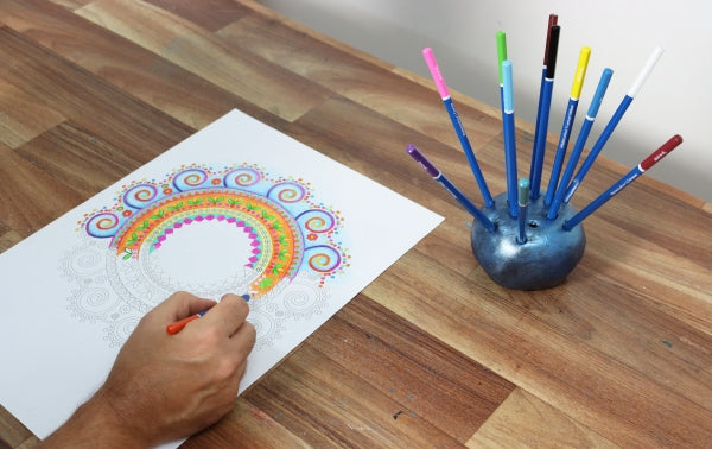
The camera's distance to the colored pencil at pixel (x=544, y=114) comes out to 41.7 inches.
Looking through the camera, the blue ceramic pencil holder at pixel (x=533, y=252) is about 41.8 inches away.
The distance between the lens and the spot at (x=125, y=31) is 55.1 inches.
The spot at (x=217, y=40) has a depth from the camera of 54.6 inches.
